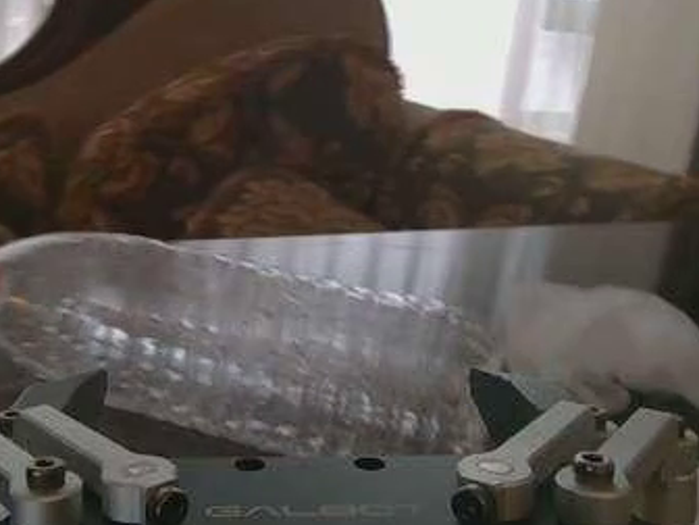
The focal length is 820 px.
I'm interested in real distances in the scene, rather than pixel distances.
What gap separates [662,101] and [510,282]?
1.943 m

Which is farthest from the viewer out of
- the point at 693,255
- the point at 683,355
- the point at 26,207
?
the point at 26,207

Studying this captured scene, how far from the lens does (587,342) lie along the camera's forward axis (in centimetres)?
36.3

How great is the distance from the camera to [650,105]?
229.2 centimetres

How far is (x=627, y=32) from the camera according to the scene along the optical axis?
2338 millimetres

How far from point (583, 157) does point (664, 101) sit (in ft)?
3.160

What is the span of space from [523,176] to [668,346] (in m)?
1.116

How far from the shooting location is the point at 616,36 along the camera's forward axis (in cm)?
236.8

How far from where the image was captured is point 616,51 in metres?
2.372

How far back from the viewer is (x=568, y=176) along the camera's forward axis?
1391 millimetres

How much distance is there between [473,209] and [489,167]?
87mm

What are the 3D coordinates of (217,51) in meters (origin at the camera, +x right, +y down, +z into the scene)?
(-0.268, -0.426, 1.608)

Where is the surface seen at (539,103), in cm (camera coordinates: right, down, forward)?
(69.4, -59.3, 309.4)

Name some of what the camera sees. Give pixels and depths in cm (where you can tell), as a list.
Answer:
- bottle (227, 355)
- wads (610, 336): 36.0 cm

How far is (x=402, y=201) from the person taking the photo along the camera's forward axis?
5.379ft

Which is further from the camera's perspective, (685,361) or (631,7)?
(631,7)

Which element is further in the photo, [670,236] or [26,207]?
[26,207]

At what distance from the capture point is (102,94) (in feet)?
5.071
